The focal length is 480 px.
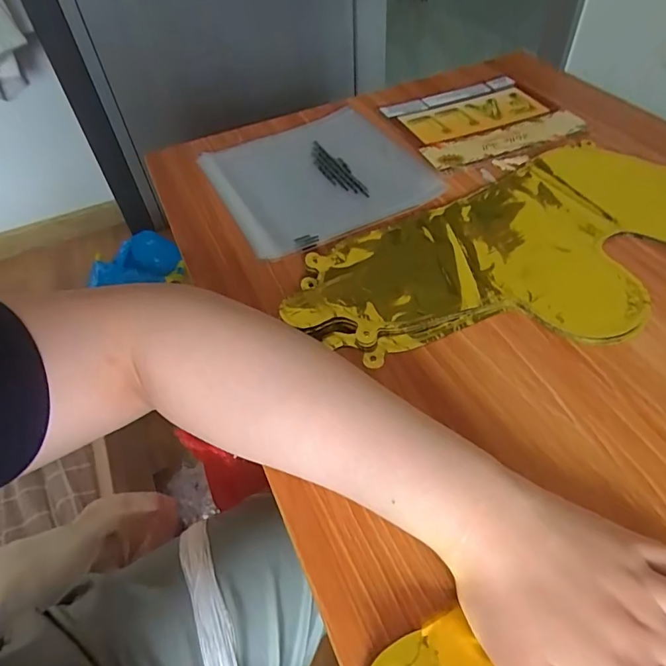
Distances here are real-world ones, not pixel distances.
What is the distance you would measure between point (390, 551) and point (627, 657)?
0.114m

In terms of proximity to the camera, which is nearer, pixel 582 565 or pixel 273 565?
pixel 582 565

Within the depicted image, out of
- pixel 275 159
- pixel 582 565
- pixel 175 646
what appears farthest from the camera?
pixel 275 159

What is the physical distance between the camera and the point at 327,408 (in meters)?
0.261

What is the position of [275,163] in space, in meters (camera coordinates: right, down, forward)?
(-0.063, -0.185, 0.518)

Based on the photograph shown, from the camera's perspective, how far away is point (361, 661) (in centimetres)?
23.3

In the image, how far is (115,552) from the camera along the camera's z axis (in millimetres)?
560

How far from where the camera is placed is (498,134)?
1.736 ft

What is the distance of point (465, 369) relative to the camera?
332 mm

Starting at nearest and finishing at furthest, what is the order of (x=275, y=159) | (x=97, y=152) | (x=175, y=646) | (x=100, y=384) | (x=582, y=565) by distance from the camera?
(x=582, y=565)
(x=100, y=384)
(x=175, y=646)
(x=275, y=159)
(x=97, y=152)

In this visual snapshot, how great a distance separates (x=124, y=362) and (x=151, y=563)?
29.6 centimetres

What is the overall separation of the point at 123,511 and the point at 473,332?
0.489 m

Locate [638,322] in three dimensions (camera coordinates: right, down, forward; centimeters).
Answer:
(22.6, -0.8, 35.2)

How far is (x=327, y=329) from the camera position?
36.5 centimetres

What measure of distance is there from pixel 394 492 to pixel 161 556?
35.2cm

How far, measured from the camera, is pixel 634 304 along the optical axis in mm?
361

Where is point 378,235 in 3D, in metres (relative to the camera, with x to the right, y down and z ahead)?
(0.040, -0.087, 0.424)

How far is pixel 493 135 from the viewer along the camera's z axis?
52.9 centimetres

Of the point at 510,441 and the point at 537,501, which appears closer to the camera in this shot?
the point at 537,501

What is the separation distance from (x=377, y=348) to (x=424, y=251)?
0.116 m

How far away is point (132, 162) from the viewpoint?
4.951ft

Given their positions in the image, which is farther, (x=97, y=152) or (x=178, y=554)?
(x=97, y=152)

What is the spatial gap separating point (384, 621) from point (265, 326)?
0.569ft
